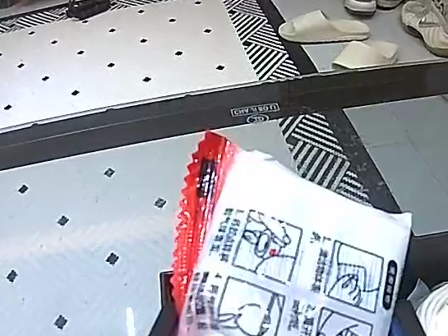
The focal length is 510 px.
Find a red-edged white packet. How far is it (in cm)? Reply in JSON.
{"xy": [284, 269], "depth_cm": 10.1}
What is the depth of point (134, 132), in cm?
41.6
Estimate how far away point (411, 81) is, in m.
0.479
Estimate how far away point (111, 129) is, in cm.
41.1
